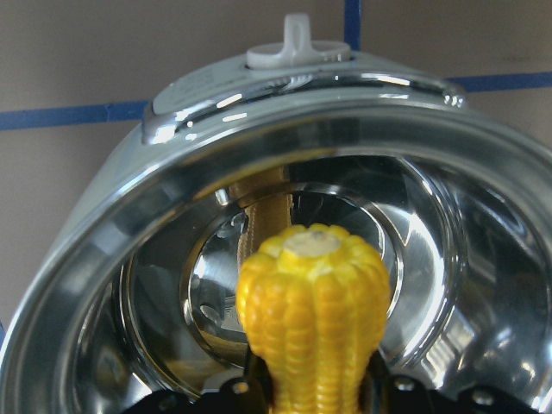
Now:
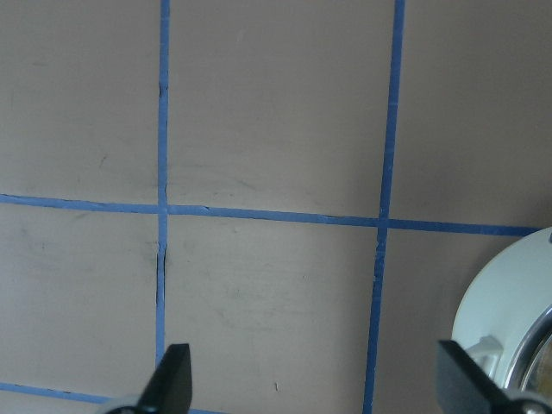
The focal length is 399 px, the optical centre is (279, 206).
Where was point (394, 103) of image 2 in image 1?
out of view
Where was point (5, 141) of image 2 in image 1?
out of view
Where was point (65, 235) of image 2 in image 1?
out of view
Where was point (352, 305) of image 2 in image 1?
out of view
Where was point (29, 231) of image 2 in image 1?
out of view
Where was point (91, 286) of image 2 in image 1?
out of view
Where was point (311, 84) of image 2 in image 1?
out of view
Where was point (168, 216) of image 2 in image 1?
out of view
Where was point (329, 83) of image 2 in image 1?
out of view
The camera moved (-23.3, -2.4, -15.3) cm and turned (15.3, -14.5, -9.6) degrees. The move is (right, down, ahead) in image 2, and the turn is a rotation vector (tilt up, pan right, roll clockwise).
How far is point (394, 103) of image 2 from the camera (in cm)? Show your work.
In image 1: out of view, so can't triangulate
Depth by eye ≈ 39.9 cm
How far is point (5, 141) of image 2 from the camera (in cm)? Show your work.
In image 1: out of view, so can't triangulate
Depth by eye ≈ 45.6 cm
